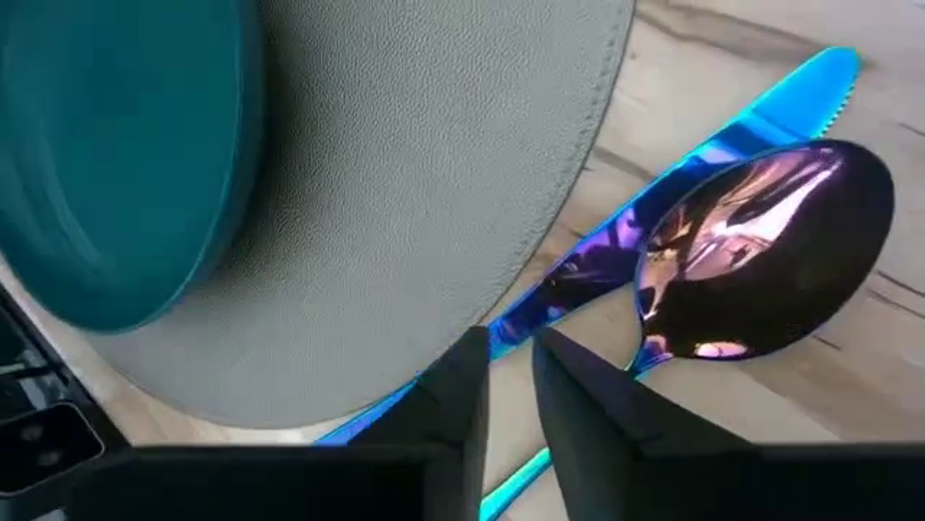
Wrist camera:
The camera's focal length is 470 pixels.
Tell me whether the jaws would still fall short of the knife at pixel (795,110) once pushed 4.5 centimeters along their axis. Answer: Nope.
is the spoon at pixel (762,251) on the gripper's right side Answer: Yep.
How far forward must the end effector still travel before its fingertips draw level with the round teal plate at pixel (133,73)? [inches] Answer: Around 5.1 inches to go.
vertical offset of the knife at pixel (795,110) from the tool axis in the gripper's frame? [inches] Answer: The gripper should go 2.0 inches up.
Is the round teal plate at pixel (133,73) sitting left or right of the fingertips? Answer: My answer: left.
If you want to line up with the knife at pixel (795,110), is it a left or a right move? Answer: Right!
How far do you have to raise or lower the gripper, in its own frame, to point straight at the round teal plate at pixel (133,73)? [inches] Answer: Move the gripper 2.5 inches up.
